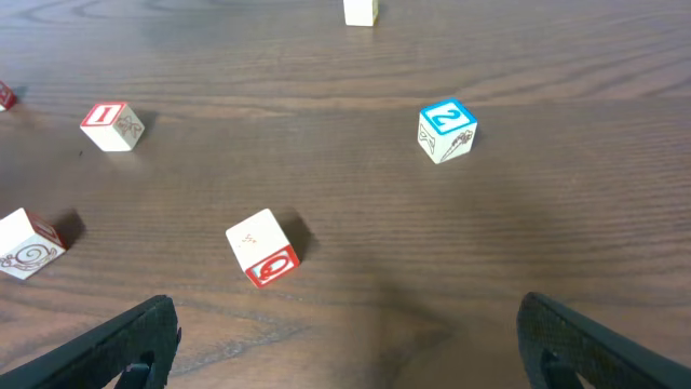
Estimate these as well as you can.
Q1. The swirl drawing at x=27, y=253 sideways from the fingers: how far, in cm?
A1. Best guess: 20.8 centimeters to the left.

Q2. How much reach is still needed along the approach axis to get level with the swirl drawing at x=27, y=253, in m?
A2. That'd be 0.118 meters.

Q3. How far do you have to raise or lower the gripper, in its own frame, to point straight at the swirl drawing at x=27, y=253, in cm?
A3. It's 6.0 centimeters down.

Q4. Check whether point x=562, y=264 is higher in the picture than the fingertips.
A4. Yes.

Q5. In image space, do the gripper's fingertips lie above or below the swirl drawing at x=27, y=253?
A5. In the frame, the gripper's fingertips are below the swirl drawing at x=27, y=253.

